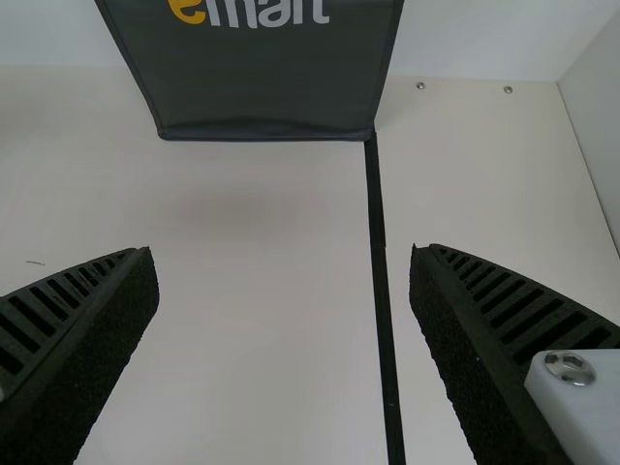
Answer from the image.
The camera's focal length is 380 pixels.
<question>Distance from camera: which is greater, the spot at pixel (20,339) or the spot at pixel (577,425)? Reply in plain English.</question>
<answer>Between the spot at pixel (20,339) and the spot at pixel (577,425), the one lying at greater depth is the spot at pixel (20,339).</answer>
<question>From the camera, how far is the spot at pixel (294,174)? Round it. Reply in plain English.</question>
<answer>The distance between the lens and the spot at pixel (294,174) is 20 in.</answer>
<question>From where the camera stands, is the spot at pixel (119,391) or the spot at pixel (69,335) closer? Reply in plain English.</question>
<answer>Of the spot at pixel (119,391) and the spot at pixel (69,335), nearest the camera position is the spot at pixel (69,335).</answer>
